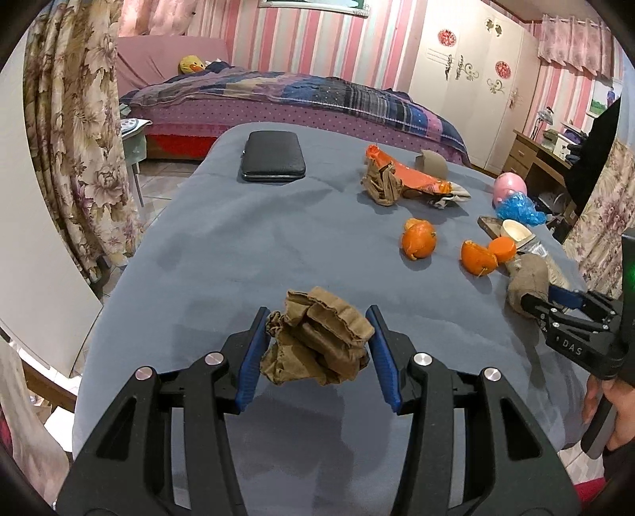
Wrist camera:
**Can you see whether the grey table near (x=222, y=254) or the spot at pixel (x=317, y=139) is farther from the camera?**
The spot at pixel (x=317, y=139)

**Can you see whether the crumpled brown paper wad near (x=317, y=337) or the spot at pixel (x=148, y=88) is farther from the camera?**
The spot at pixel (x=148, y=88)

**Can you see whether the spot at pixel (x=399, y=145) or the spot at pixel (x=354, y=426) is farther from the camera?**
The spot at pixel (x=399, y=145)

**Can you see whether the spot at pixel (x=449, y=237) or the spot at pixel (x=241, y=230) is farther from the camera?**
The spot at pixel (x=449, y=237)

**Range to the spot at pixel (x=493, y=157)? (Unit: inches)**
About 87.7 in

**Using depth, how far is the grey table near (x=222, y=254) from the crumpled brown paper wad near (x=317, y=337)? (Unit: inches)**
About 4.8 in

